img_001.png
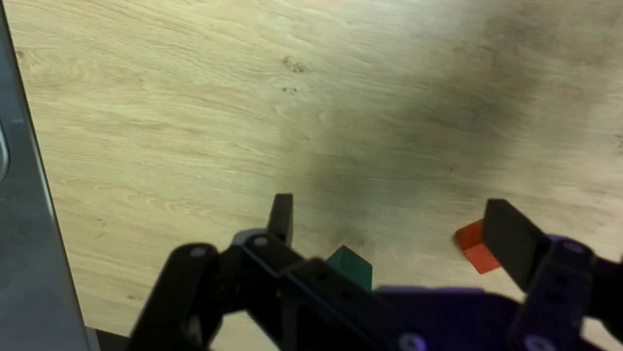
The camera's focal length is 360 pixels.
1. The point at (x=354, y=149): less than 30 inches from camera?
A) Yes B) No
A)
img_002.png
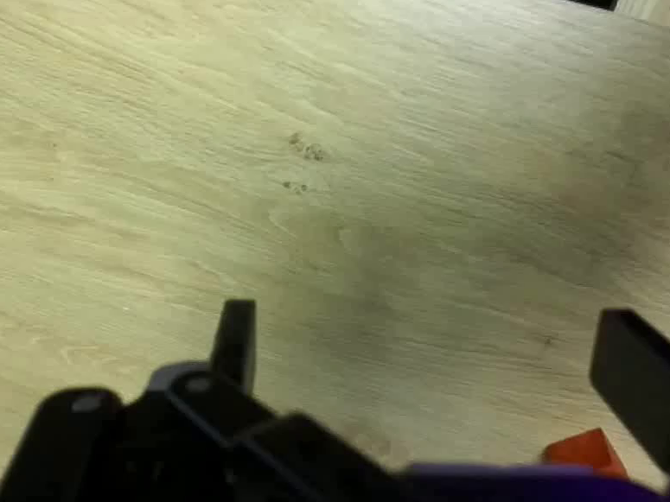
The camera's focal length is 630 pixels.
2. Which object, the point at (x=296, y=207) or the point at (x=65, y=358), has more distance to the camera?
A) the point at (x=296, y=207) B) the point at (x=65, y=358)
B)
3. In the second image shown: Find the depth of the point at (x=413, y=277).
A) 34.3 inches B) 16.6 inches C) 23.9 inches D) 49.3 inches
B)
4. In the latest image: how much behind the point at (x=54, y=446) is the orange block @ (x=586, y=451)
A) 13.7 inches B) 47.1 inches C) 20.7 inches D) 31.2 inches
A)
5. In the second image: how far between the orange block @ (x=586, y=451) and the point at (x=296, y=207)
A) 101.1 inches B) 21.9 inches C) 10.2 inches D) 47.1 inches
C)
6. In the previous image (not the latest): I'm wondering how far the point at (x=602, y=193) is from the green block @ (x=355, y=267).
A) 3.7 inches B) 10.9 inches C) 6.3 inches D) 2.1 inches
B)
